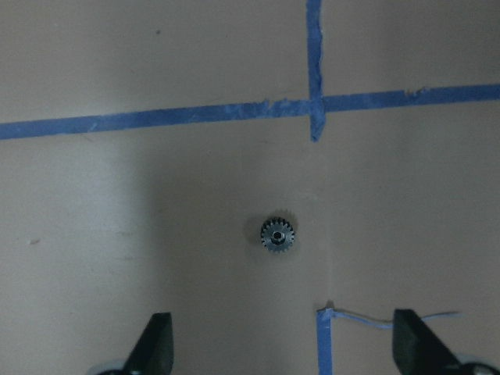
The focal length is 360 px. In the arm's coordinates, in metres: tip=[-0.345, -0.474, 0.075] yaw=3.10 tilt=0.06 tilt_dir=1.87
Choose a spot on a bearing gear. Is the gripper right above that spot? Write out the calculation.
Bearing gear: at (276, 230)
Spot straight below the gripper: (268, 252)
Error right in the image ~ 0.005 m
Error up in the image ~ 0.017 m
Image right, in the arm's axes = (cos(yaw), sin(yaw)) = (cos(3.10), sin(3.10)) = (-0.999, 0.042)
Image up, in the arm's axes = (-sin(yaw), cos(yaw)) = (-0.042, -0.999)
Move = error right * image right + error up * image up = 0.005 * (-0.999, 0.042) + 0.017 * (-0.042, -0.999) = (-0.006, -0.017) m
New position = tip + move = (-0.345, -0.474) + (-0.006, -0.017) = (-0.351, -0.491) m
Distance to move = sqrt((-0.006)**2 + (-0.017)**2) = 0.018 m
Lined up (within 0.02 m)? 0.018 < 0.02, so yes
